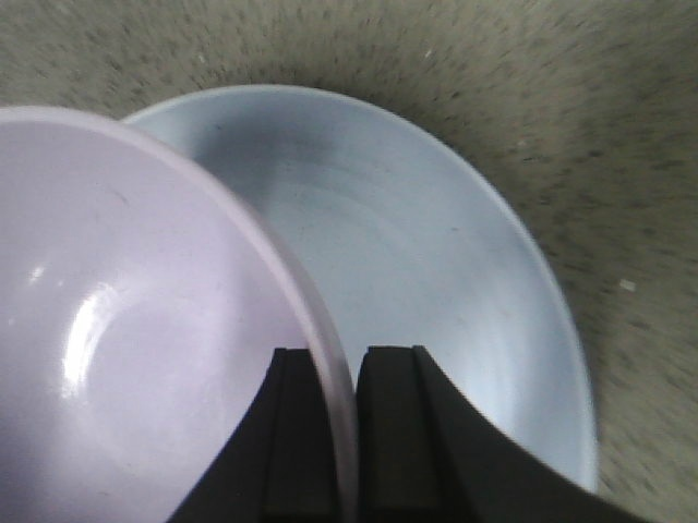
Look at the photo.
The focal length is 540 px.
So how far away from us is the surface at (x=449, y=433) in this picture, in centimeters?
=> 8.1 cm
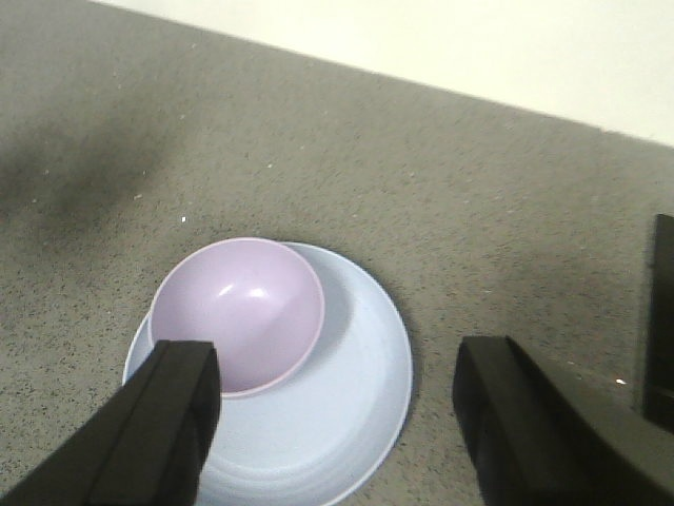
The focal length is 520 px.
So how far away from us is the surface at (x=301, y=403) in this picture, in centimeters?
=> 40.8 cm
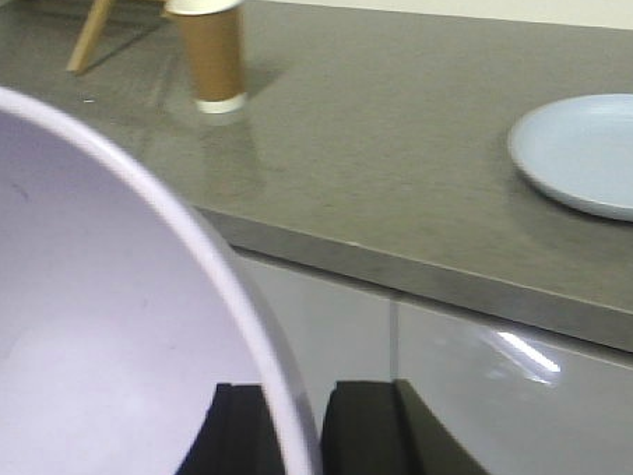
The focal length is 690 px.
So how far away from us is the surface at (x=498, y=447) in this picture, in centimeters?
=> 68.8 cm
